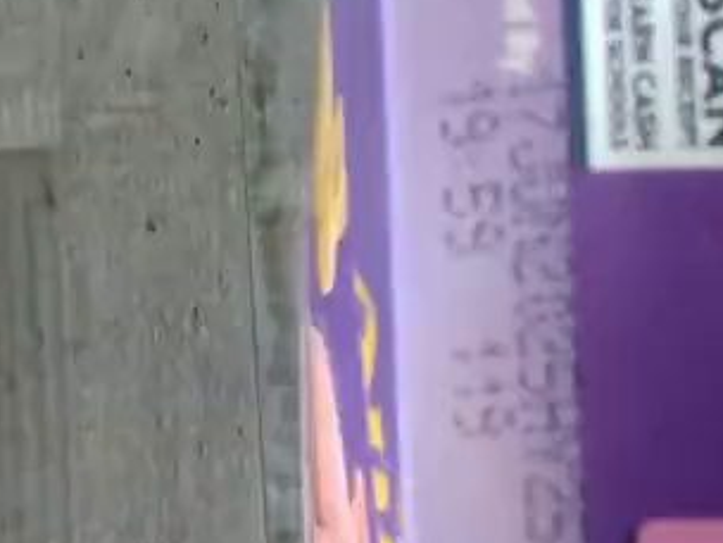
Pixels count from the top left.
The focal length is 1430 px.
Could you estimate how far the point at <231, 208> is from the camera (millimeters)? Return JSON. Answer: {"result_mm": 447}
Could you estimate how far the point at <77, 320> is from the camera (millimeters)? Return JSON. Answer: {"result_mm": 440}
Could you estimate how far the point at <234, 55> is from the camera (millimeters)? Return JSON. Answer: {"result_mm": 447}
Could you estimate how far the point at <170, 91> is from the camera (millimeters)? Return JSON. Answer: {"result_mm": 444}
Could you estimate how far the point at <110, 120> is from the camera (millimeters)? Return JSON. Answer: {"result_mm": 441}
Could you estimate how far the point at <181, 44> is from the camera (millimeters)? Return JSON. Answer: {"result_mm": 444}
